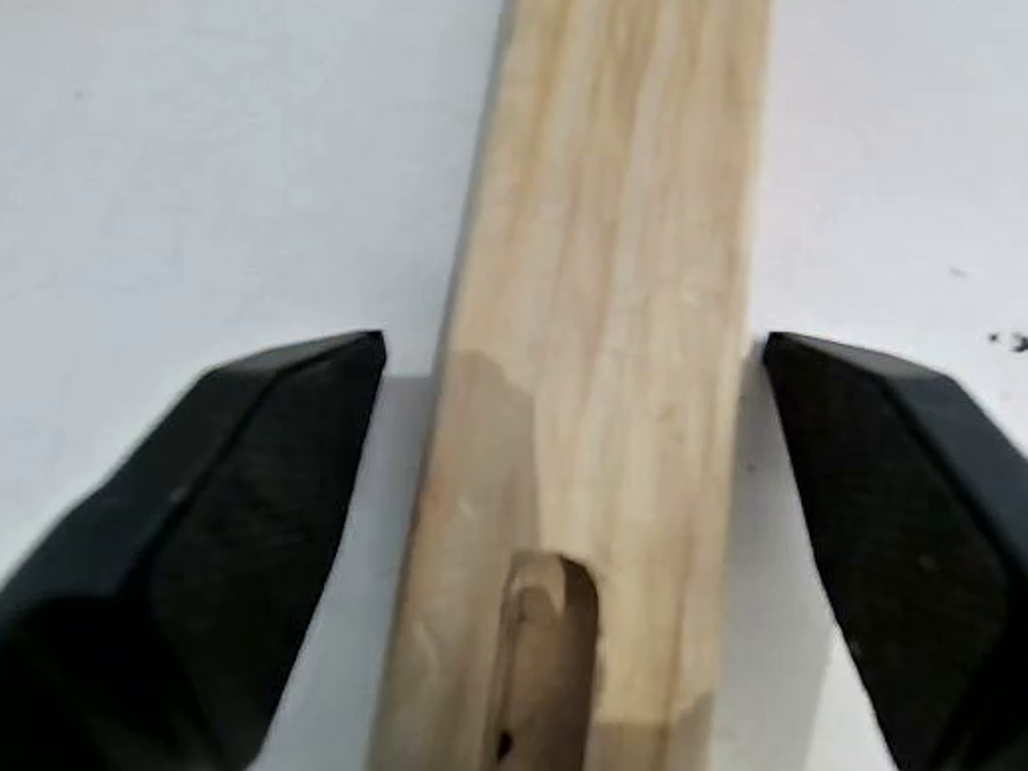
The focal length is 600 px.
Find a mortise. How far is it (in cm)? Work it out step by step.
Location: (547, 636)
Opposite edges: (496, 662), (594, 675)
Apparent span = sqrt((594 - 496)**2 + (675 - 662)**2) = 99 px
Actual span ~ 1.1 cm
Distance = focal length * actual span / apparent span = 600 * 1.1 / 99 = 6.7 cm
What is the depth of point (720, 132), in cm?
8.4
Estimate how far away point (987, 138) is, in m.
0.102
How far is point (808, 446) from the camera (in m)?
0.084
